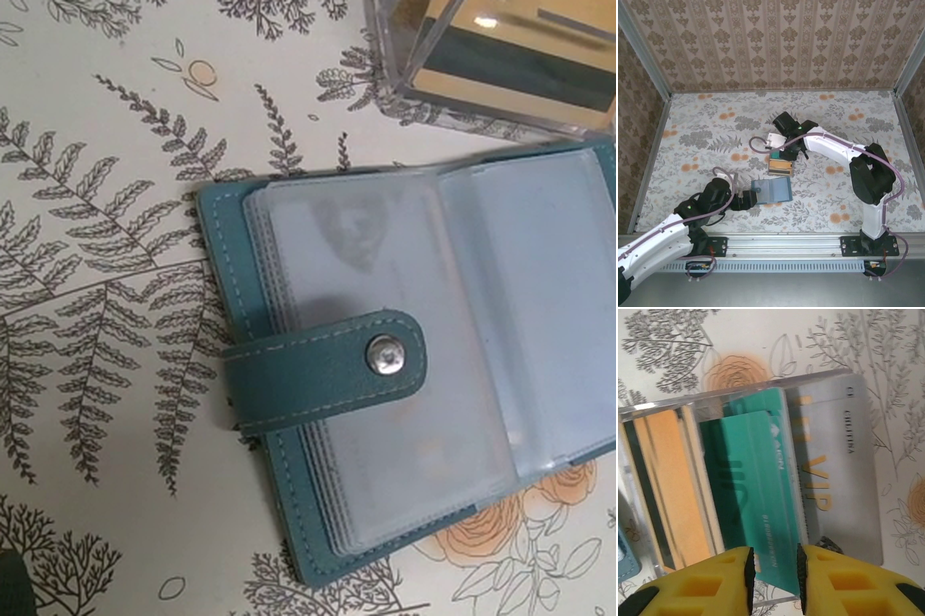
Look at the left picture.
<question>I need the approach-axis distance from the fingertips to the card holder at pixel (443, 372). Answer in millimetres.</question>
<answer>84</answer>
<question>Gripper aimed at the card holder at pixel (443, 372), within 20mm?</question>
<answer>no</answer>
